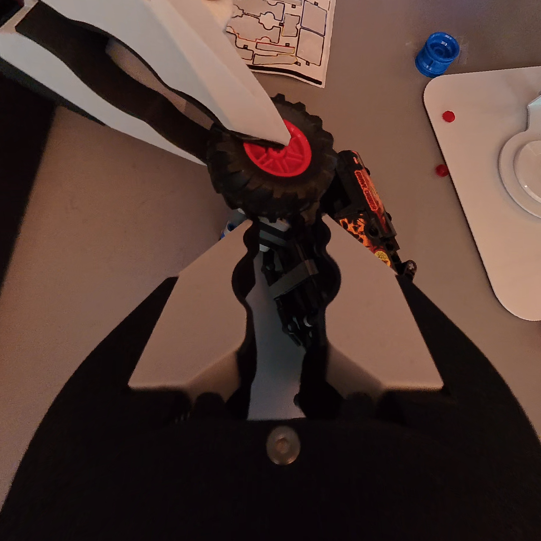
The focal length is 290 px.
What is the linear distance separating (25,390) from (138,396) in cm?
17.7

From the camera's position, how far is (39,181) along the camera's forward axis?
208mm

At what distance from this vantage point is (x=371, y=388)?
2.58 inches

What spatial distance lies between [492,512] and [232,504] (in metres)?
0.038

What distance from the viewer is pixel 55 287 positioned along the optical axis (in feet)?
0.652

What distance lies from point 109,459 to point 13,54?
0.142 m

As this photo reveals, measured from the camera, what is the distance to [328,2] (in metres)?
0.251

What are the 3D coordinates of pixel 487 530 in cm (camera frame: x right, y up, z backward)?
(3.1, -3.6, -4.3)

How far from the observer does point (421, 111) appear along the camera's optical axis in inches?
9.46

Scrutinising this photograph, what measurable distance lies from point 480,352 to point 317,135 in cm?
10.1

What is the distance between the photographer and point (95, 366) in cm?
7.1

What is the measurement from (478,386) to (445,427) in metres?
0.014

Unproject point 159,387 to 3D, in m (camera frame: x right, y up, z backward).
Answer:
(-0.023, -0.024, -0.066)

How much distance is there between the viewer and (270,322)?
0.205 metres

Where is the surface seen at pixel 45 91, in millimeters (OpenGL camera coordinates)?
(-95, 77, -122)

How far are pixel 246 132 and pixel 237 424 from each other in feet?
0.322

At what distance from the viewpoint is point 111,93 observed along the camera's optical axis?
115 mm

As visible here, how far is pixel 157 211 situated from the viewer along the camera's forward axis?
211 mm
